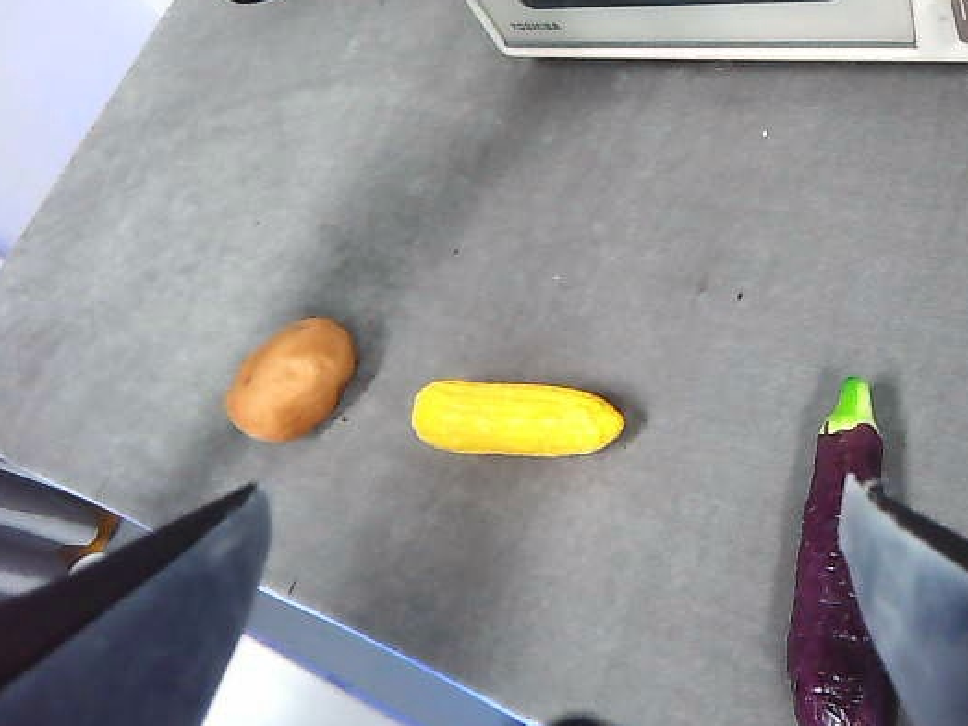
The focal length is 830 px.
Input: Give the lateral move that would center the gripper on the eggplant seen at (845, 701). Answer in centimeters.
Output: 11 right
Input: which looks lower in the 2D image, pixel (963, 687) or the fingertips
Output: pixel (963, 687)
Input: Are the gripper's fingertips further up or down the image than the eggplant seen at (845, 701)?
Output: up
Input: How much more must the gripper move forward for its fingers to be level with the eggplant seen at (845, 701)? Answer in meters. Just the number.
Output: 0.15
